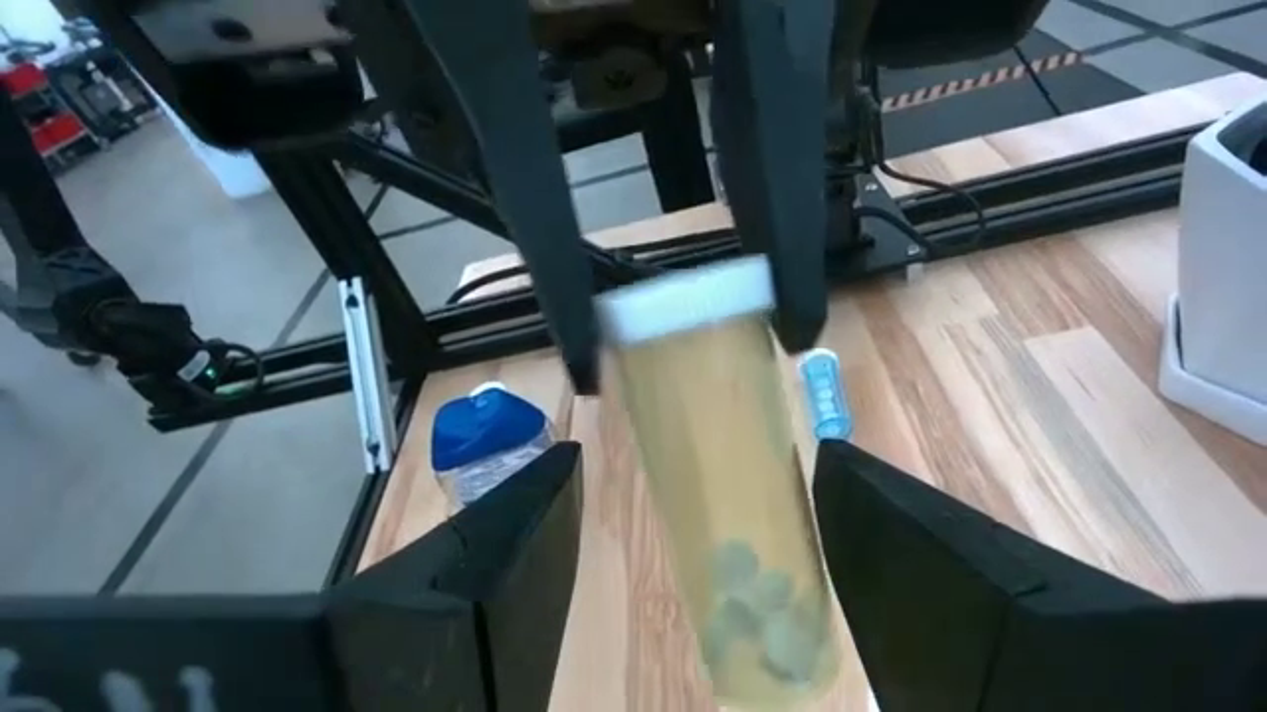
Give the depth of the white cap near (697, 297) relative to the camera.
About 9.2 centimetres
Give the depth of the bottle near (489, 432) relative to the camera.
About 36.2 centimetres
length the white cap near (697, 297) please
About 2.6 centimetres
